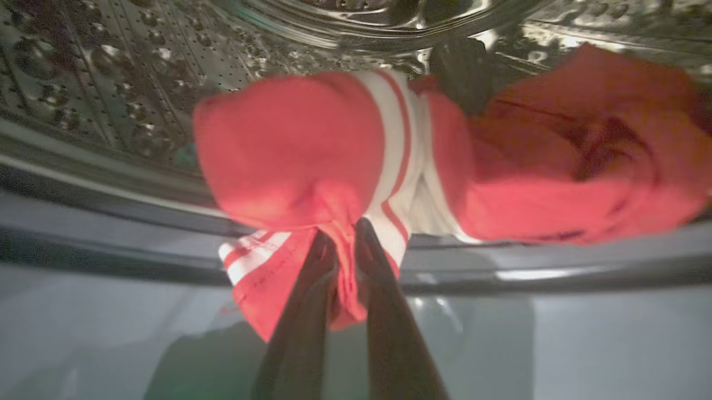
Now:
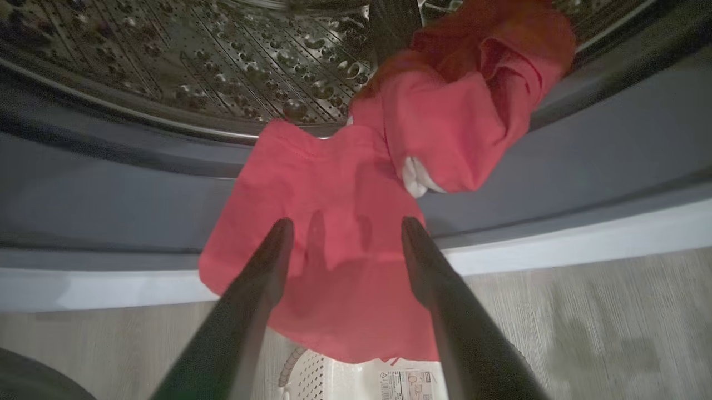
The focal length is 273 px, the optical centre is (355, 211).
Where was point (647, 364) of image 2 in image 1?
out of view
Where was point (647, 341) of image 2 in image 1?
out of view
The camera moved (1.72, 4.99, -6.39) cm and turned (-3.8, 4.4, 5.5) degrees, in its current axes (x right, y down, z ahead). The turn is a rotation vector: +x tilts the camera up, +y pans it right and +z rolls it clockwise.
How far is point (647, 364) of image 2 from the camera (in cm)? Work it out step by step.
Same point in image 1: out of view, so can't triangulate
Depth by eye ≈ 45.9 cm
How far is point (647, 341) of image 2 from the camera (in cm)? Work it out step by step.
Same point in image 1: out of view, so can't triangulate
Depth by eye ≈ 46.9 cm
